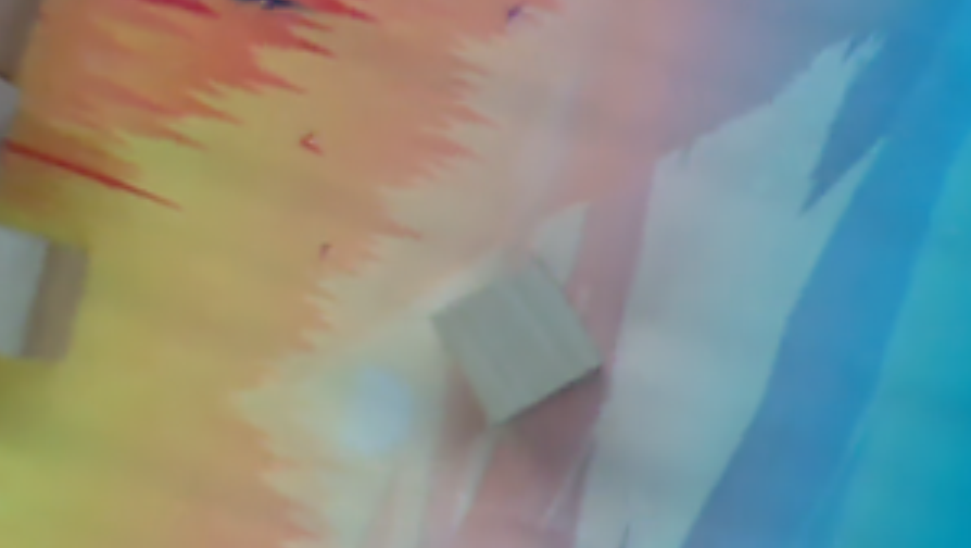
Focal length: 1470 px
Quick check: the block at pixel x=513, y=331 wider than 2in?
no
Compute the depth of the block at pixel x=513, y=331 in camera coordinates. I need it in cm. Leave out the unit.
34.5
